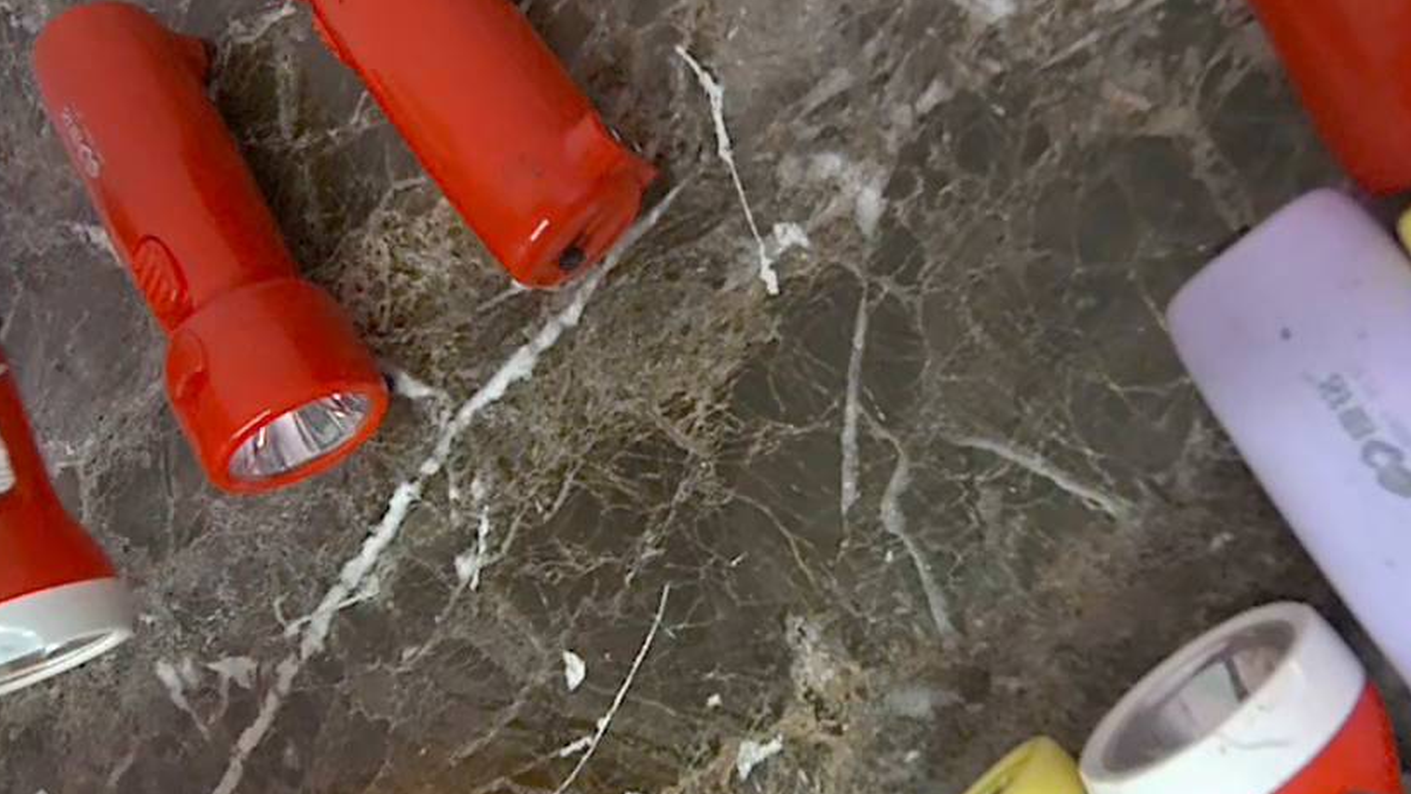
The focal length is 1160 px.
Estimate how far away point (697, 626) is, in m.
0.25
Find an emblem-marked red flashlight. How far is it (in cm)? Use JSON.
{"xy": [274, 381], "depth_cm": 25.8}
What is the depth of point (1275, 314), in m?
0.17
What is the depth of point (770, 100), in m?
0.24
